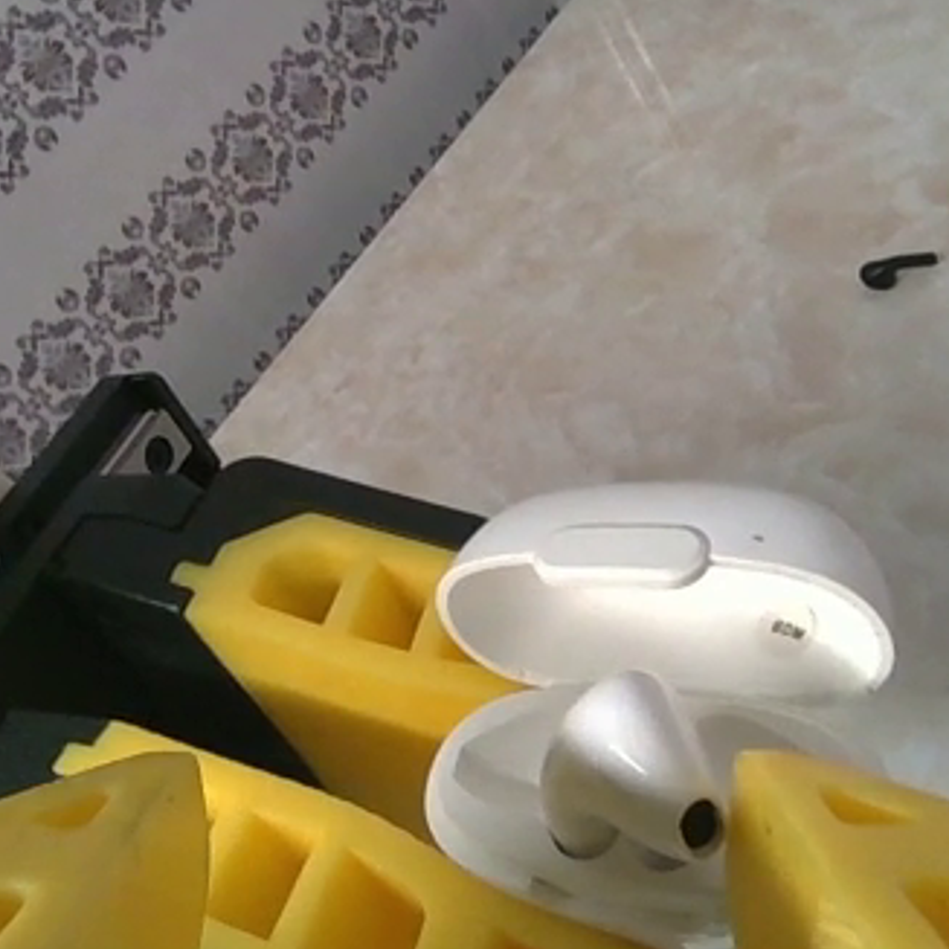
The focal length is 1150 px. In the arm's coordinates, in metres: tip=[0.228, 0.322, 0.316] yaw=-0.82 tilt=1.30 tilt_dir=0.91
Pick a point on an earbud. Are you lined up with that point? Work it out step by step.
Earbud: pixel (622, 764)
Spot straight below the gripper: (519, 850)
Gap right in the image ≈ 0.013 m
Gap up in the image ≈ 0.001 m
Image right, in the arm's axes = (cos(yaw), sin(yaw)) = (cos(-0.82), sin(-0.82)) = (0.682, -0.731)
Image up, in the arm's axes = (-sin(yaw), cos(yaw)) = (0.731, 0.682)
Move = gap right × image right + gap up × image up = 0.013 × (0.682, -0.731) + 0.001 × (0.731, 0.682) = (0.010, -0.009) m
New position = tip + move = (0.228, 0.322) + (0.010, -0.009) = (0.238, 0.313) m
Distance to move = √(0.010² + (-0.009)²) = 0.013 m
Lined up (within 0.02 m)? 0.013 < 0.02, so yes
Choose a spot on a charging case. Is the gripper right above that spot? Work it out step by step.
Charging case: pixel (738, 596)
Spot straight below the gripper: (519, 850)
Gap right in the image ≈ 0.024 m
Gap up in the image ≈ 0.017 m
Image right, in the arm's axes = (cos(yaw), sin(yaw)) = (cos(-0.82), sin(-0.82)) = (0.682, -0.731)
Image up, in the arm's axes = (-sin(yaw), cos(yaw)) = (0.731, 0.682)
Move = gap right × image right + gap up × image up = 0.024 × (0.682, -0.731) + 0.017 × (0.731, 0.682) = (0.029, -0.006) m
New position = tip + move = (0.228, 0.322) + (0.029, -0.006) = (0.257, 0.316) m
Distance to move = √(0.029² + (-0.006)²) = 0.030 m
Lined up (within 0.02 m)? 0.030 ≥ 0.02, so no
